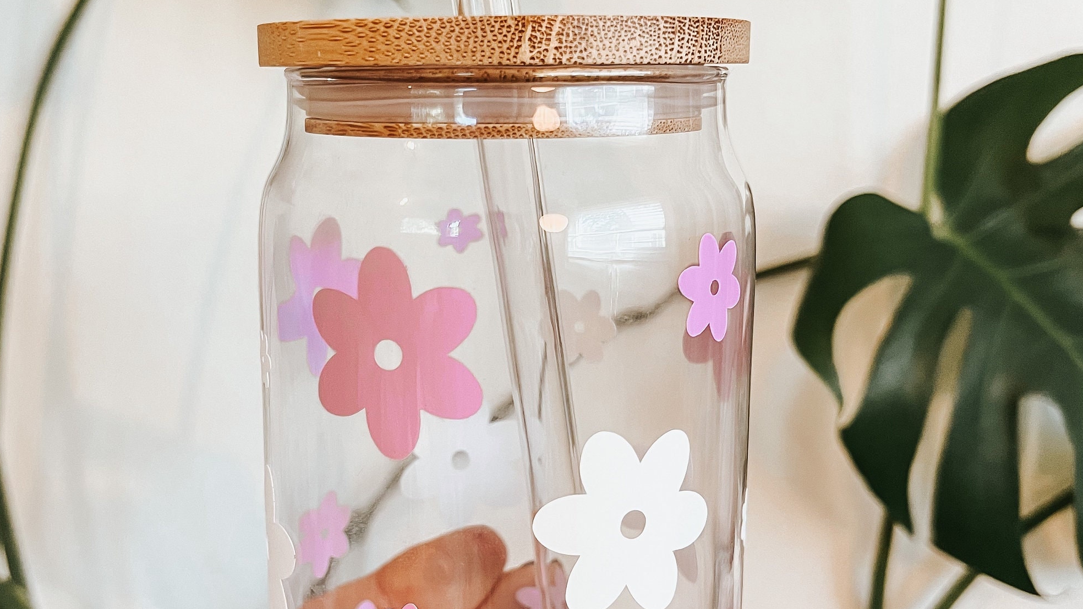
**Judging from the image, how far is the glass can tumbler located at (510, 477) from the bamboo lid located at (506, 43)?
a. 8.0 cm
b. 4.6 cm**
a

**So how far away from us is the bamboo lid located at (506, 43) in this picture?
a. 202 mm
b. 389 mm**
a

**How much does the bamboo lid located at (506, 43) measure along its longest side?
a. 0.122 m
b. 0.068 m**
b

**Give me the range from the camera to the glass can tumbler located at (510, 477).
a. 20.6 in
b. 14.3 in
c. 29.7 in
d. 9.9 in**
d

